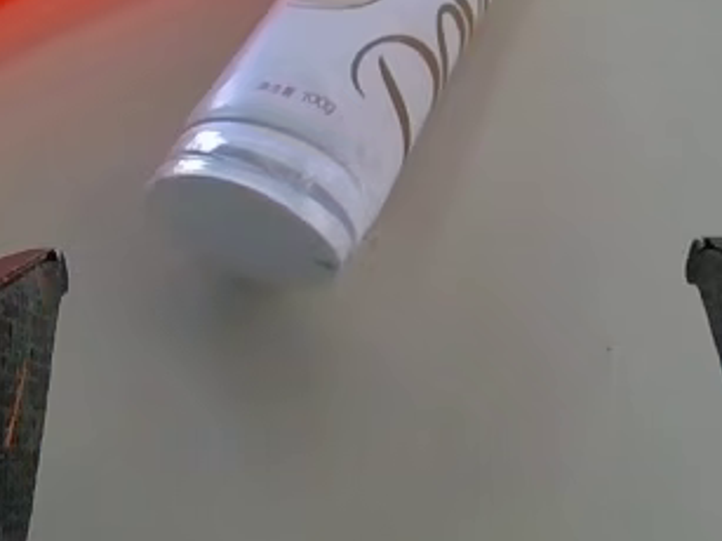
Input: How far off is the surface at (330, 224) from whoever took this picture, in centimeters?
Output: 16.6 centimeters
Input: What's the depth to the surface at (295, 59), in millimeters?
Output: 186 millimeters
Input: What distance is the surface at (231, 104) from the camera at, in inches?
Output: 7.0 inches
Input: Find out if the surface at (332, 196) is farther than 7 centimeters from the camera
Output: yes
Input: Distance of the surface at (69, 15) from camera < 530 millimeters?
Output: yes
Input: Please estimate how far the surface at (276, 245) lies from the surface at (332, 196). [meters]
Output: 0.014 meters
